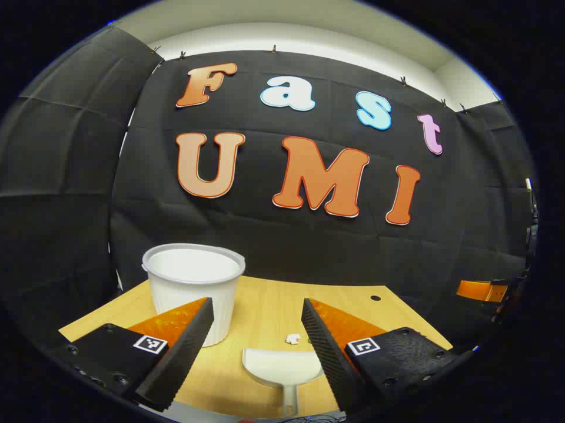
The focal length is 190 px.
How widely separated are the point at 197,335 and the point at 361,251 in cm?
82.2

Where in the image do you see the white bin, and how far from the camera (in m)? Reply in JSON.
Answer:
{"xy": [193, 288], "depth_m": 0.281}

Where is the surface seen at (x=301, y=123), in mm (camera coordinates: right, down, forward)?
(92, -434, 740)

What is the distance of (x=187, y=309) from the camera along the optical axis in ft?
0.37

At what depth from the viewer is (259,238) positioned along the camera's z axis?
77.4 cm

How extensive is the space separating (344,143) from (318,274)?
0.67 meters

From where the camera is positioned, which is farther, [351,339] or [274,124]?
[274,124]

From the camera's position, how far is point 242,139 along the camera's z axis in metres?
0.73

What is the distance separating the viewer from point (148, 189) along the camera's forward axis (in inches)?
28.09

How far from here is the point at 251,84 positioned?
718mm

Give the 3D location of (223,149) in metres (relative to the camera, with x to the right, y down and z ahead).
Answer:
(-0.243, -0.304, 0.735)

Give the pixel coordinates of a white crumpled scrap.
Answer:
(292, 338)

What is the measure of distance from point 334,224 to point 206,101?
0.89 metres

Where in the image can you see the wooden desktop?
[269, 305]

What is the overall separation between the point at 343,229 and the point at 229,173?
1.805 ft

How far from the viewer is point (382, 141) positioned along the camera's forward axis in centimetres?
74.9

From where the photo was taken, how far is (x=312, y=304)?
0.14 m

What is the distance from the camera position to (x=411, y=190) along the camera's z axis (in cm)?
76.2

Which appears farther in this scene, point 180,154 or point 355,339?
point 180,154

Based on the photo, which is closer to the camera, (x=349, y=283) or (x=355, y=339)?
(x=355, y=339)
